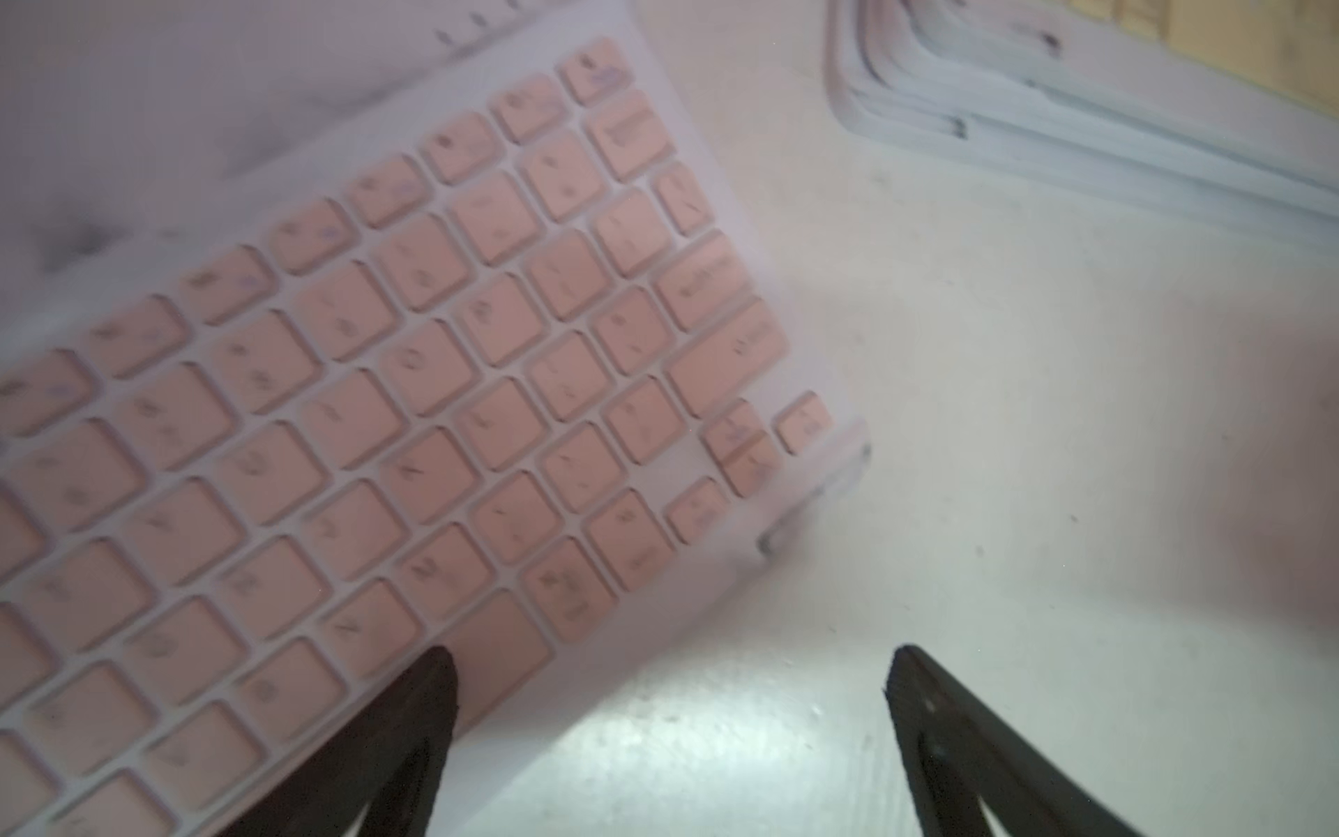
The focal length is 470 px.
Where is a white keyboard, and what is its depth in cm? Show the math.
Location: (453, 402)
Opposite edges: (202, 206), (510, 775)
Size in the image = sqrt((510 - 202)**2 + (775 - 206)**2) = 647 px
True size ~ 12.7 cm
Distance from the camera = focal length * true size / size in the image = 470 * 12.7 / 647 = 9.2 cm
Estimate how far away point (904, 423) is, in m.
0.128
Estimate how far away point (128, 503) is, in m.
0.088
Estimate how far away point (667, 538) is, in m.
0.113
